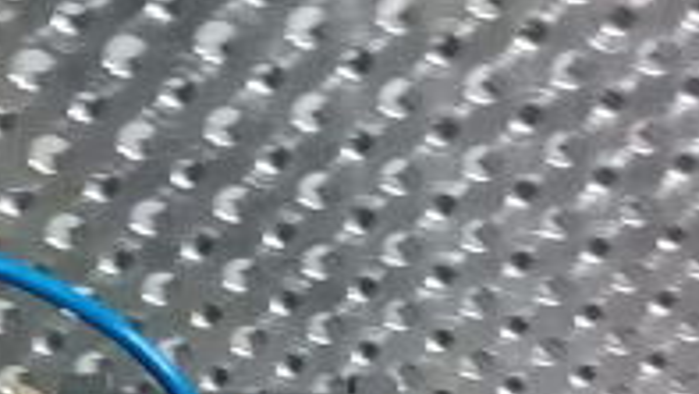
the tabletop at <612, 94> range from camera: 26.5 centimeters
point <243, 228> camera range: 25.4 centimeters
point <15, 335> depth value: 25.2 centimeters
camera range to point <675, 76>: 26.3 centimeters
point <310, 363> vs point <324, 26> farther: point <310, 363>
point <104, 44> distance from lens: 22.6 centimeters
